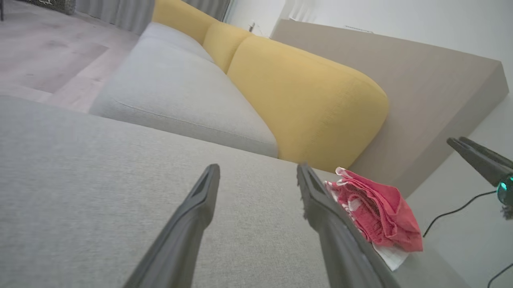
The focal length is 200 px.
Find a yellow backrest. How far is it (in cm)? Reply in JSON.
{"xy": [319, 103], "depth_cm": 66.7}
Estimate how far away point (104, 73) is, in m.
1.286
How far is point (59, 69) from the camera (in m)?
1.062
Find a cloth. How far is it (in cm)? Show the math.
Pixel: (371, 200)
Endpoints: (348, 170), (410, 251)
Apparent size = √((410 − 348)² + (251 − 170)²) = 102 px
Physical size ≈ 18.1 cm
Distance = focal length × physical size ÷ apparent size = 200 × 18.1 ÷ 102 = 35.5 cm
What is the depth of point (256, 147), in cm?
65.0
